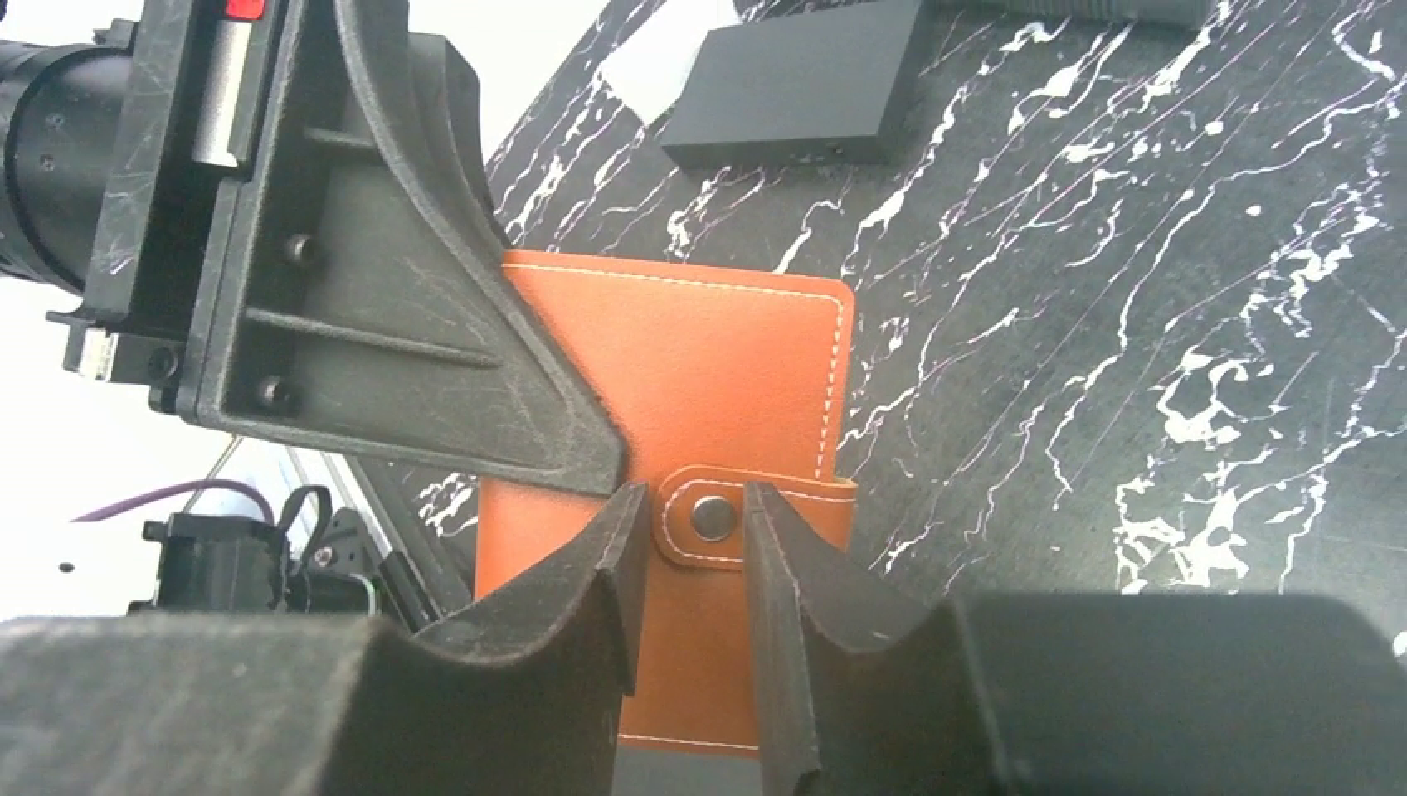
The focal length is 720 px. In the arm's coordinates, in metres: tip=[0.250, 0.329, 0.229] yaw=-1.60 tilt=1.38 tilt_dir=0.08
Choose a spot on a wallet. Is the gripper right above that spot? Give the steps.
Wallet: at (705, 347)
Going straight down, the gripper lands at: (666, 490)
Error right in the image: about 0.015 m
Error up in the image: about 0.025 m
Image right, in the arm's axes = (cos(yaw), sin(yaw)) = (cos(-1.60), sin(-1.60)) = (-0.029, -1.000)
Image up, in the arm's axes = (-sin(yaw), cos(yaw)) = (1.000, -0.029)
Move = error right * image right + error up * image up = 0.015 * (-0.029, -1.000) + 0.025 * (1.000, -0.029) = (0.025, -0.016) m
Goal = tip + move = (0.250, 0.329) + (0.025, -0.016) = (0.275, 0.313) m
Length of the move = sqrt(0.025^2 + (-0.016)^2) = 0.030 m
Lined up (within 0.02 m)? 0.030 >= 0.02, so no
